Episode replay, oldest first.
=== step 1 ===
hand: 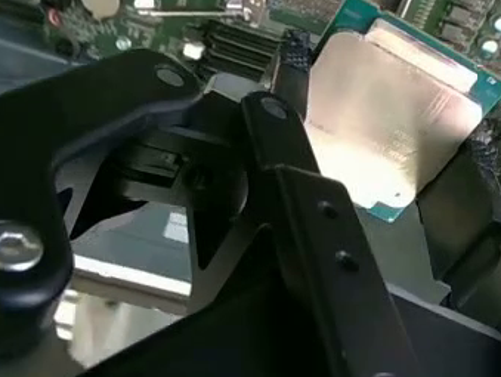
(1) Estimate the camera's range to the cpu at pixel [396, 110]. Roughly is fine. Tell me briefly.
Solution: Estimated at 138 mm.
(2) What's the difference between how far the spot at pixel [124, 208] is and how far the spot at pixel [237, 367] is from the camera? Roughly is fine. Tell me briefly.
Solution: Close to 38 mm.
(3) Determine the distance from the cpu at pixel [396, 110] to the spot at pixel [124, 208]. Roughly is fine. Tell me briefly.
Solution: 69 mm or so.
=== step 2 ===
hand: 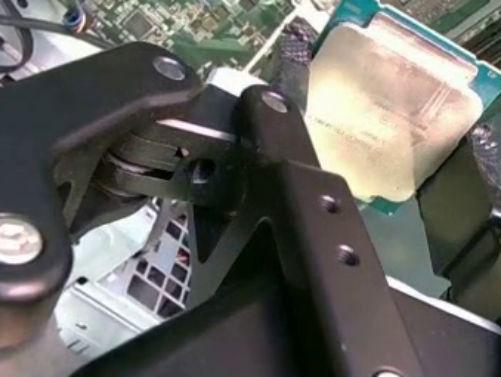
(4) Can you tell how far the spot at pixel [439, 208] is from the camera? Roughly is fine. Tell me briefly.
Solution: Approximately 143 mm.
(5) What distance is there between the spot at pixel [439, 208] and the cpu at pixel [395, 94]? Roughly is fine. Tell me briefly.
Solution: It comes to 32 mm.
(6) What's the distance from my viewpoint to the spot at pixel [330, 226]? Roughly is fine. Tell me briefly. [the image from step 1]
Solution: Roughly 83 mm.
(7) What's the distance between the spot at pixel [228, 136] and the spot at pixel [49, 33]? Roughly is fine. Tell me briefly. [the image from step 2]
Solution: They're about 268 mm apart.
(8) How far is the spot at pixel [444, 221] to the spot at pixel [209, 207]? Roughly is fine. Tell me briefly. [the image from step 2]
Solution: 61 mm or so.
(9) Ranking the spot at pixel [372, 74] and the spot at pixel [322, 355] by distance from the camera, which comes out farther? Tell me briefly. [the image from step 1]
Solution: The spot at pixel [372, 74] is more distant.
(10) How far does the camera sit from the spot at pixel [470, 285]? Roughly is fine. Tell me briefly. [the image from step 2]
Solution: Roughly 119 mm.
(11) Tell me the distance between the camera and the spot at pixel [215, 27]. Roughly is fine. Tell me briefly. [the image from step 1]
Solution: Estimated at 321 mm.
